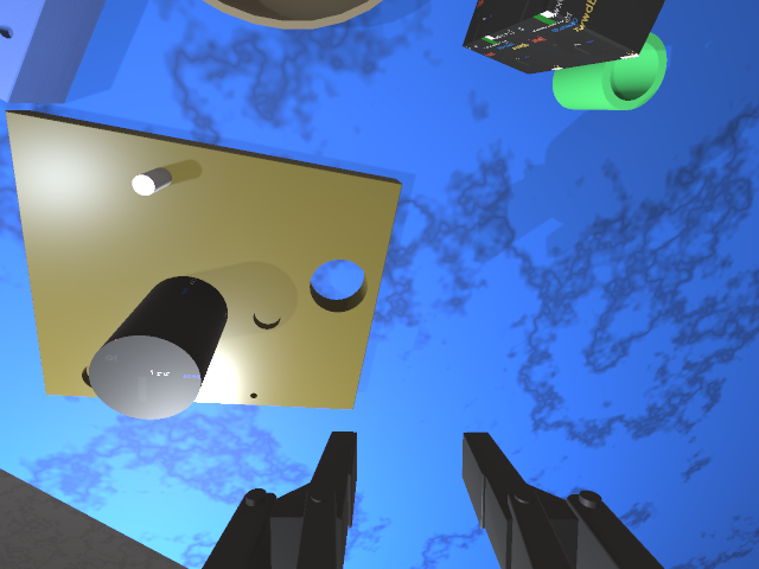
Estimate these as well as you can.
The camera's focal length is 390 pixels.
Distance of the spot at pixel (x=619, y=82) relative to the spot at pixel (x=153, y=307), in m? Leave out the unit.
0.28

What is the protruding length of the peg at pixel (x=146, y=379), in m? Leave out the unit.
0.07

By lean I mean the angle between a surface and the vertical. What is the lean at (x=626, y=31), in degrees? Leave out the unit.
90

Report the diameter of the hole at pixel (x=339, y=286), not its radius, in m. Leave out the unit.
0.04

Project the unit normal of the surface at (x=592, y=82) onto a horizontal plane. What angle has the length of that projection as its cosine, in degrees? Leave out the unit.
0

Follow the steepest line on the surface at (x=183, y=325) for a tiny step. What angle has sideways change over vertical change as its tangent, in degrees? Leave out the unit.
0

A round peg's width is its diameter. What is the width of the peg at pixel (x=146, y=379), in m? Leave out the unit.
0.05

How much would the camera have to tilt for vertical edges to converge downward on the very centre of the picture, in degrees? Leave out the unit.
26

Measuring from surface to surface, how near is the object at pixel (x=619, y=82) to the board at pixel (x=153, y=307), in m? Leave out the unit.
0.11

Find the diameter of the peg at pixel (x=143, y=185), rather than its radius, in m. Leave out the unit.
0.01

